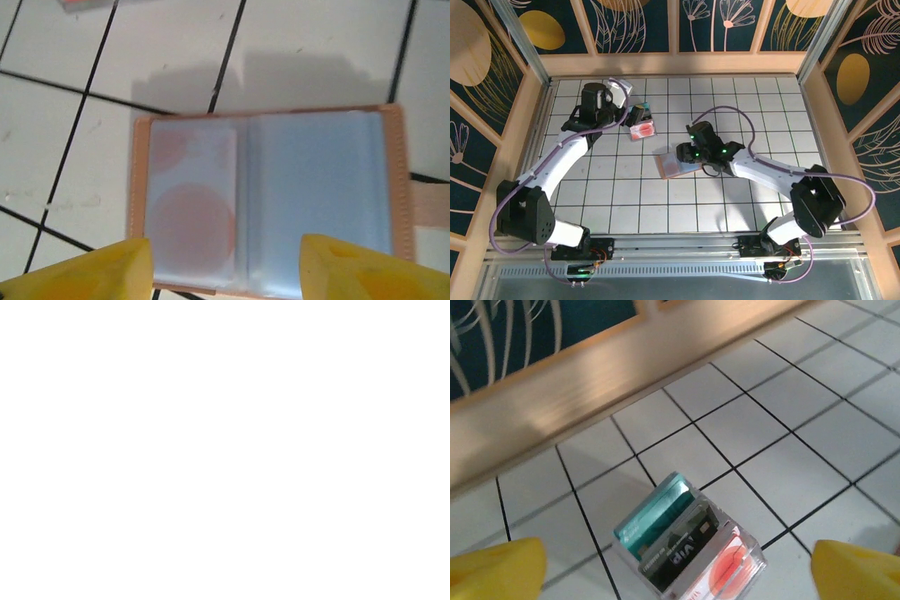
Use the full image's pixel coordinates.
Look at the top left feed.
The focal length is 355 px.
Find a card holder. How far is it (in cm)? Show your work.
Pixel: (270, 202)
Edges: (130, 214), (408, 200)
Size in pixels = √((408 - 130)² + (214 - 200)²) = 278 px
Actual size ≈ 15.8 cm
Depth = focal length × actual size / size in pixels = 355 × 15.8 / 278 = 20.2 cm
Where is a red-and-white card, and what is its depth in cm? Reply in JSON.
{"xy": [194, 205], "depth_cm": 20.6}
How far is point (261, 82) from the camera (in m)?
0.217
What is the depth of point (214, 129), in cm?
21.2
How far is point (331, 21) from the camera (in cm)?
20.9
